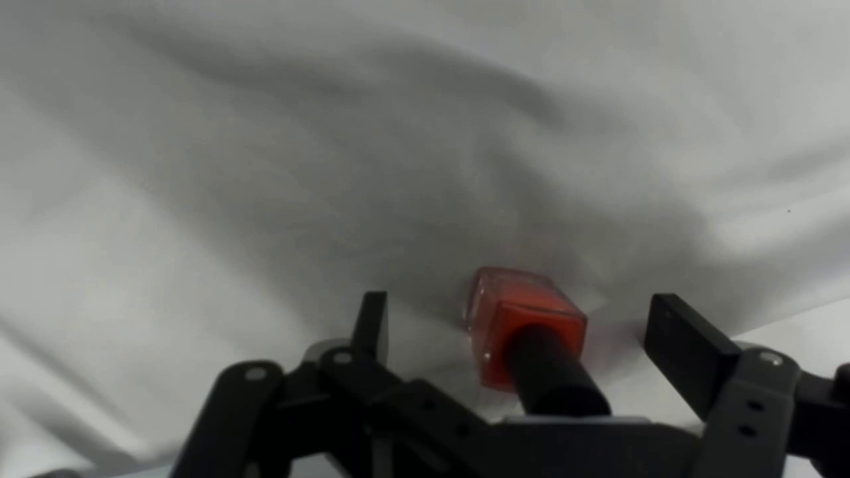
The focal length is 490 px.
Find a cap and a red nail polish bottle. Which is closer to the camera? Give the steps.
Cap: pixel (558, 380), depth ≈ 11.4 cm
Red nail polish bottle: pixel (521, 317), depth ≈ 13.7 cm
Compare the depths: 11.4 < 13.7
Closer to the camera: cap
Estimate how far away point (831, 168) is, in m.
0.167
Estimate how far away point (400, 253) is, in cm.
17.4
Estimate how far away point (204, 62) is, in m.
0.160
